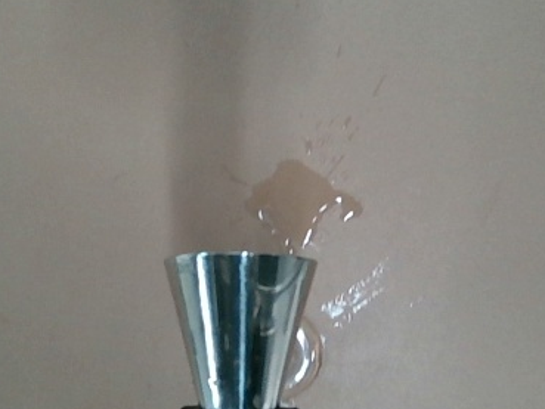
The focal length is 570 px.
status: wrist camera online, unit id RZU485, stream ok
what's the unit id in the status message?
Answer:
the unit id is RZU485.
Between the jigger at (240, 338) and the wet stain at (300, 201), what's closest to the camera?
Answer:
the jigger
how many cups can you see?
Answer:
just one
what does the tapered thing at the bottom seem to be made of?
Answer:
it looks like shiny polished metal, probably steel.
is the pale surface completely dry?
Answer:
no, there's some liquid spilled on it.
